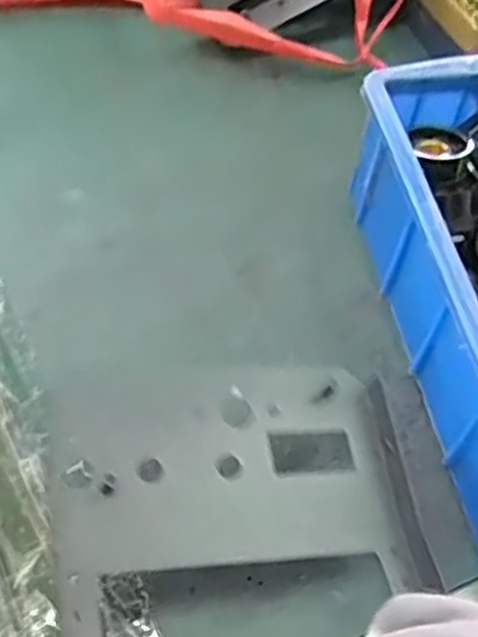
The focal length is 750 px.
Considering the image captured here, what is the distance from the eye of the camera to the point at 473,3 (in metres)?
0.576

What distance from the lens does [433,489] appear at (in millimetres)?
370

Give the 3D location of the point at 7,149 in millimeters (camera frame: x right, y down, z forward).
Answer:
(-149, -108, 482)

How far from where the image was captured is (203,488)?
0.303m

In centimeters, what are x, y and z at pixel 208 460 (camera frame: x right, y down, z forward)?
(-1.3, 6.0, 30.8)

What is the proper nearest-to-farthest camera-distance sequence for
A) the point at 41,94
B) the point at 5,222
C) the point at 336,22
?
the point at 5,222, the point at 41,94, the point at 336,22

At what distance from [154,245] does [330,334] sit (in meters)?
0.118

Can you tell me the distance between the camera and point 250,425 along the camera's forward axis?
0.322m

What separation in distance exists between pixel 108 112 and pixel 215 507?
0.306 m

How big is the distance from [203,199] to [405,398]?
0.575ft

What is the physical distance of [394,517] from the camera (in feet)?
1.053

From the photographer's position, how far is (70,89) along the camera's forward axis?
51.6 centimetres

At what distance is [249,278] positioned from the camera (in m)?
0.439

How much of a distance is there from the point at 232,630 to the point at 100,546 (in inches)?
3.35

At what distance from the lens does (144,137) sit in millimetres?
496

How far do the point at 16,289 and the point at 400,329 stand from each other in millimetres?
217

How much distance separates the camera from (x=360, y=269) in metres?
0.449

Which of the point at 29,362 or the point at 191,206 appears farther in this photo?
the point at 191,206

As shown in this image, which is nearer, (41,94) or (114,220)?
(114,220)

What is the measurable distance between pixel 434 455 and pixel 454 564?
0.181 ft

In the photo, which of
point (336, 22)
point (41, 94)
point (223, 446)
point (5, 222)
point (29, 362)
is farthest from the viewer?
point (336, 22)

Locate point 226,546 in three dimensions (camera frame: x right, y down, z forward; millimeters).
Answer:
(-5, 93, 298)
